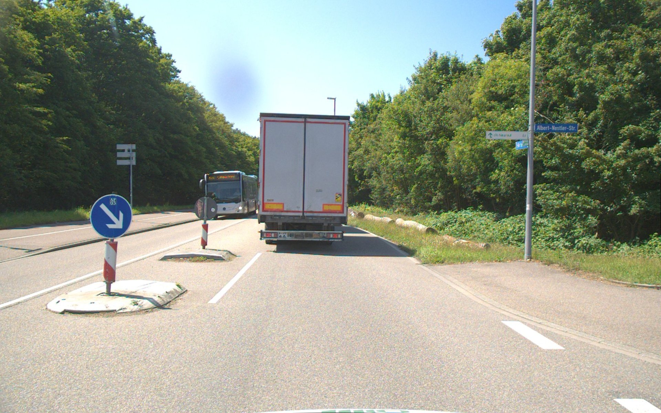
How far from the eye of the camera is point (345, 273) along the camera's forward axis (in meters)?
11.7

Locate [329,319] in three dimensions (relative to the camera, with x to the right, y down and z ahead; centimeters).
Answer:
(-8, 145, 723)

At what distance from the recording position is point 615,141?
53.0 ft

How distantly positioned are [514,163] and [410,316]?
16239mm

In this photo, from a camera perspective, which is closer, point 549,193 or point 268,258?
point 268,258

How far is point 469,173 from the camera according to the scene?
30.9m

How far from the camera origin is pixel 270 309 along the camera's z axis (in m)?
7.72

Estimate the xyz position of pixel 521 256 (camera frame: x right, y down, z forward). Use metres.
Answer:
(4.65, 1.27, 13.91)

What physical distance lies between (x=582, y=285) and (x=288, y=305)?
17.0ft

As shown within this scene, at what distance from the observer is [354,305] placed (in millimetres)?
8178

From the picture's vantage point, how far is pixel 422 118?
3551 cm

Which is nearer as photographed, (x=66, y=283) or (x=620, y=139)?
(x=66, y=283)

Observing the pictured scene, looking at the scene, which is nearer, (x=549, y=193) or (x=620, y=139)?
(x=620, y=139)

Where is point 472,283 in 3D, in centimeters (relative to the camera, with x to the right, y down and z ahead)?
(255, 143, 1038)

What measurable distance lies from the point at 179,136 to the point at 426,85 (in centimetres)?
2850

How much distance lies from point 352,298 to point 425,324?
75.0 inches

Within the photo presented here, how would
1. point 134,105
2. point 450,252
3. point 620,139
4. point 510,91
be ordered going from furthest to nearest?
point 134,105
point 510,91
point 620,139
point 450,252

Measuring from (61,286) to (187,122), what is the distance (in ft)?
173

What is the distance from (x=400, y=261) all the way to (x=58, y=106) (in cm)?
4290

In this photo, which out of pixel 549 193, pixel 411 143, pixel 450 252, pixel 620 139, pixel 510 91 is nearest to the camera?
pixel 450 252

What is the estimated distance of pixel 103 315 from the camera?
289 inches

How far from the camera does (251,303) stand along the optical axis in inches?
321

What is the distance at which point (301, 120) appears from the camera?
602 inches
